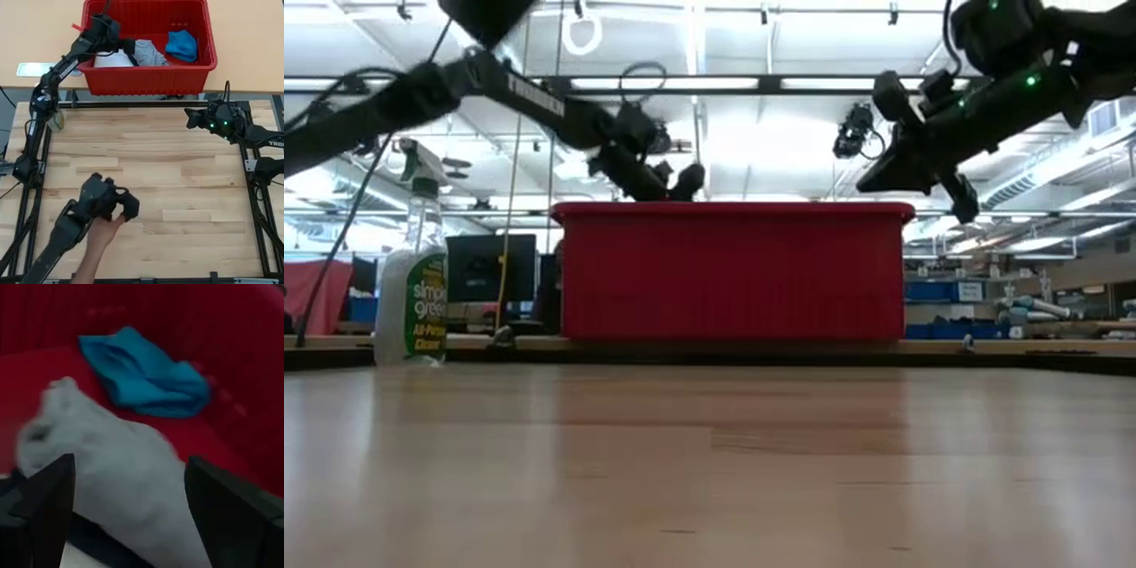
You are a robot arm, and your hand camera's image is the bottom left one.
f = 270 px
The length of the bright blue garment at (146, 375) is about 22.1 centimeters.
